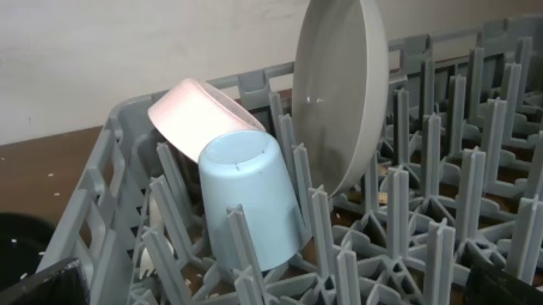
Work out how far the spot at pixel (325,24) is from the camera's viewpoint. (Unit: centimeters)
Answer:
34.7 cm
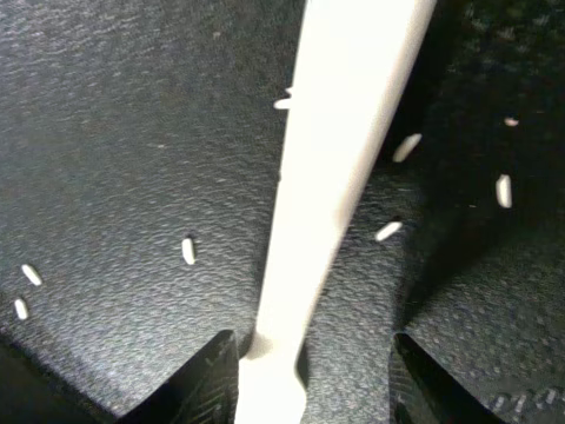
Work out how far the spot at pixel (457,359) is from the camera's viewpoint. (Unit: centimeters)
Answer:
9.9 cm
